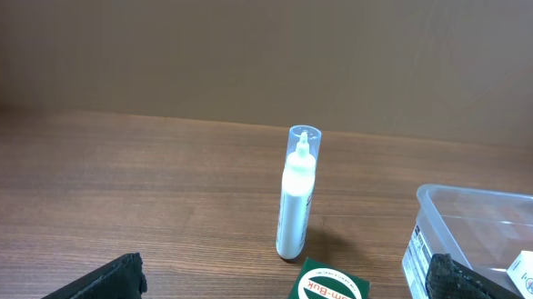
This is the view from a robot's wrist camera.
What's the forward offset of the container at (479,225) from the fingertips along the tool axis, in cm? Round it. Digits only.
18
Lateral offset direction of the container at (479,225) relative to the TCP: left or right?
right
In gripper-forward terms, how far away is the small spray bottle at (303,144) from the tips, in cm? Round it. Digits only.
18
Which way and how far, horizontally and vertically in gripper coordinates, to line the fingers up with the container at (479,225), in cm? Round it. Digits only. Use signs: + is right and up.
(20, -12)
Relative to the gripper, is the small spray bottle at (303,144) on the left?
No.
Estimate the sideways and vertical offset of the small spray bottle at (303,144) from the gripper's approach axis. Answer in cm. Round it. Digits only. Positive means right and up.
(2, -3)
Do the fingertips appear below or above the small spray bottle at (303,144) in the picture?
Below.
